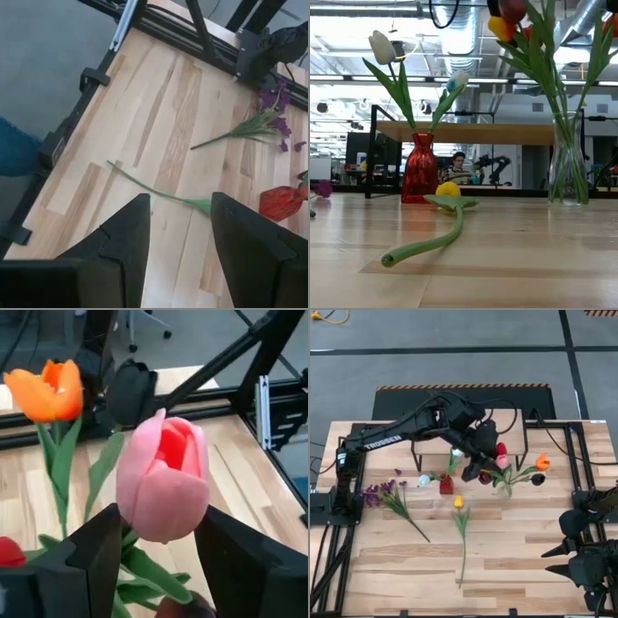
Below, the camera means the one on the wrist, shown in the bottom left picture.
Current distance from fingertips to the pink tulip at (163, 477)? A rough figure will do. 3cm.
